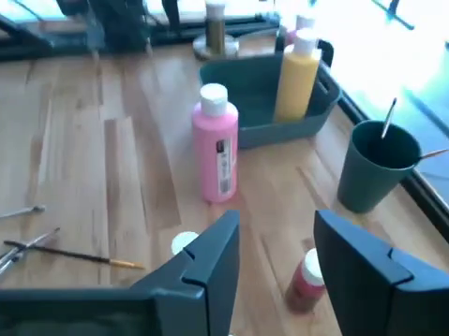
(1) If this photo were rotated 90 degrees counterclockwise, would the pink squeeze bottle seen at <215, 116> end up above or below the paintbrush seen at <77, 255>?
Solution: above
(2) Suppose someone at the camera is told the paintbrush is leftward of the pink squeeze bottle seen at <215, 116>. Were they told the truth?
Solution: yes
